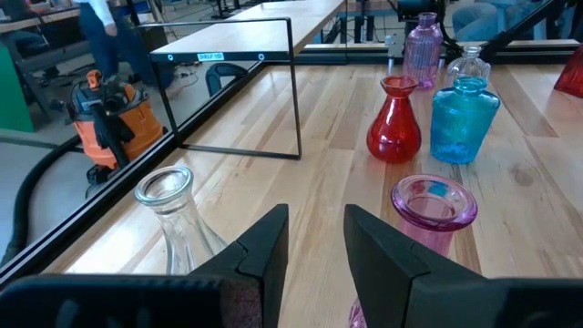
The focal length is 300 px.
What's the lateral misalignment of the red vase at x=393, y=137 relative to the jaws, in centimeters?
11.4 cm right.
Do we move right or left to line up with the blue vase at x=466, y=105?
Right.
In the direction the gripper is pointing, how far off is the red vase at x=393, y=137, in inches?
Around 10.2 in.
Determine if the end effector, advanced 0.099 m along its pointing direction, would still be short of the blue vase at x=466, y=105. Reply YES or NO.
YES.
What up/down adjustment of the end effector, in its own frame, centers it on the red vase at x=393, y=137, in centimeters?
3.5 cm down.
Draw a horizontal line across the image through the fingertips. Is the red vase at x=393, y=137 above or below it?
Above.
